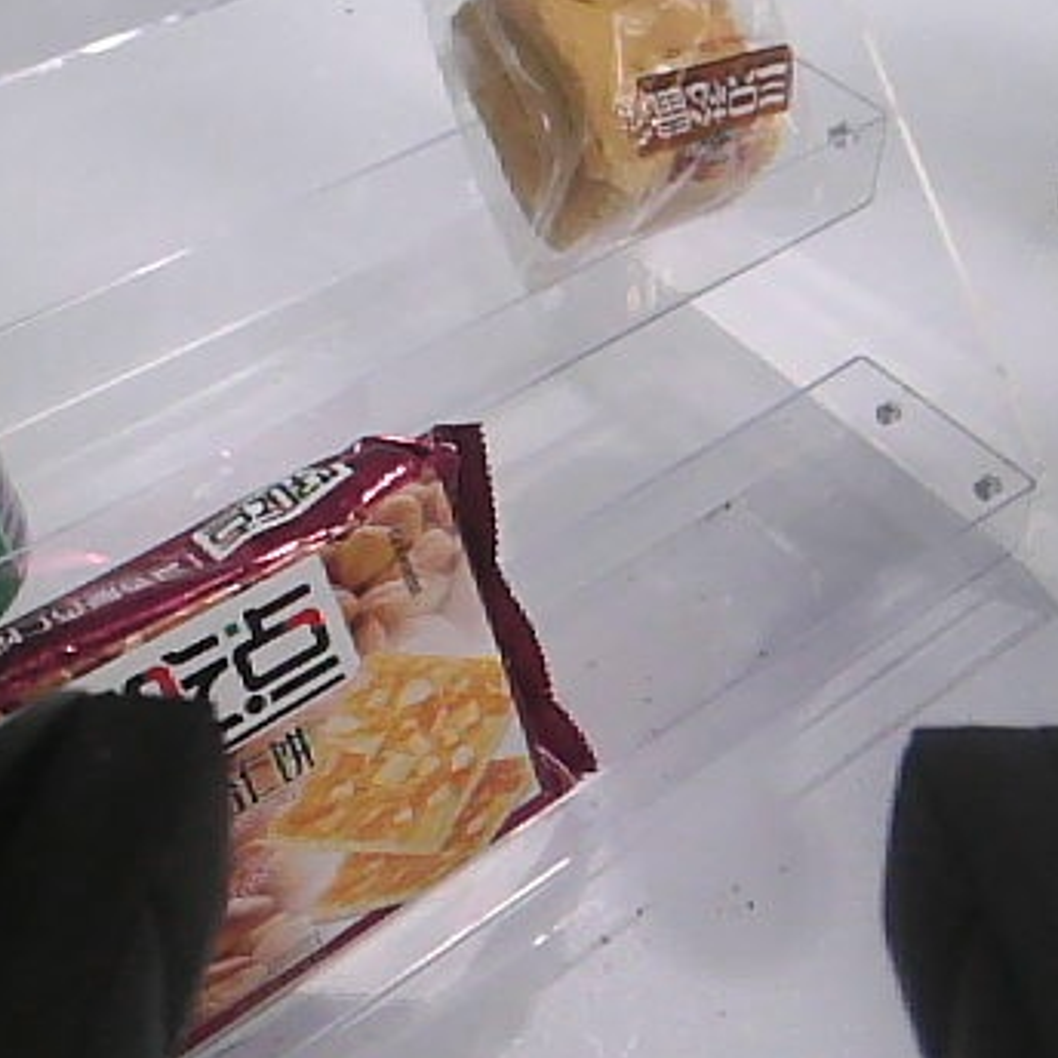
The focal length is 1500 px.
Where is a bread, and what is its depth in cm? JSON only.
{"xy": [561, 38], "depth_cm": 39.0}
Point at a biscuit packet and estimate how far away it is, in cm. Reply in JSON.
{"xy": [349, 632], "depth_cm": 35.4}
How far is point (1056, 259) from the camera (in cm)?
59.5
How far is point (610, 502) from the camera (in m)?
0.517
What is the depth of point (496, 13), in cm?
39.6
